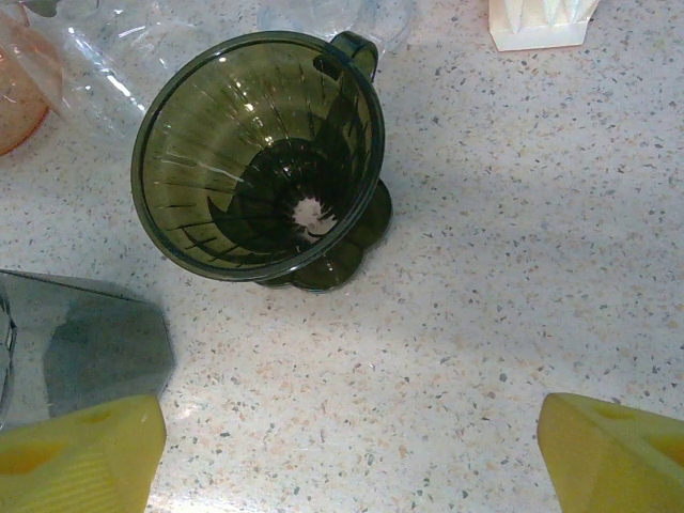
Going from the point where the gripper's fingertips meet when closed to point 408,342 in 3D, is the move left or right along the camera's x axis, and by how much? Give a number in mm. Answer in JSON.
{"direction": "right", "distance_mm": 32}

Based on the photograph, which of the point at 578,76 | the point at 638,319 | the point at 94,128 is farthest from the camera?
the point at 94,128

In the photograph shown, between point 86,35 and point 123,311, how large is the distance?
22.7 cm

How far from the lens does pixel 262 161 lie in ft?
0.723

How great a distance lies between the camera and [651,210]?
206 mm

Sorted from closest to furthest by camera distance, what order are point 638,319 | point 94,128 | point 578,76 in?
point 638,319, point 578,76, point 94,128

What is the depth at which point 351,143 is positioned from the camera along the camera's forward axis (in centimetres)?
18.1

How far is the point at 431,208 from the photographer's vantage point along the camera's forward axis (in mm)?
229

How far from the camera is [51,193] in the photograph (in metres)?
0.285

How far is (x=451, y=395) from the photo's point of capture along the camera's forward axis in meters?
0.207

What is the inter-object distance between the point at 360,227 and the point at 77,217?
0.196 metres

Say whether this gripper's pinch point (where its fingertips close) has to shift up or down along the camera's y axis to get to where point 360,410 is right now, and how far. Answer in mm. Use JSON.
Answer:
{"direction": "down", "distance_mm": 42}

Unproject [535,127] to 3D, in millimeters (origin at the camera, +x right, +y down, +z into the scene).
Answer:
(105, -73, 227)

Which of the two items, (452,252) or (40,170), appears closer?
(452,252)

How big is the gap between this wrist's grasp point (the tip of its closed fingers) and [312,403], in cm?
13.4

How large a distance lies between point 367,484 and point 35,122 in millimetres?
326

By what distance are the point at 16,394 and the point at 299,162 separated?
15.9cm

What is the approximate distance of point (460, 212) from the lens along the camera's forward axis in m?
0.225

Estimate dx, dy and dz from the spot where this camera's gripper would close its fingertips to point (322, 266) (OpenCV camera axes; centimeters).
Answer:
(-1.2, -3.2, 12.4)

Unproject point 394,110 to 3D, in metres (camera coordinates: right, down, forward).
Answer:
(0.030, -0.088, 0.246)

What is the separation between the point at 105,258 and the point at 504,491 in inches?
10.33

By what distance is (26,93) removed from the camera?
1.003 feet

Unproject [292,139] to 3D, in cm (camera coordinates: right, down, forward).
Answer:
(-2.6, -6.2, 21.2)

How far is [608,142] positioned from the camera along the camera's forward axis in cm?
21.7

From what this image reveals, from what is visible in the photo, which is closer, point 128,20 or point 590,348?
point 590,348

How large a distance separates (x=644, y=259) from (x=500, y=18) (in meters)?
0.150

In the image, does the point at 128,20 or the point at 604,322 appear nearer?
the point at 604,322
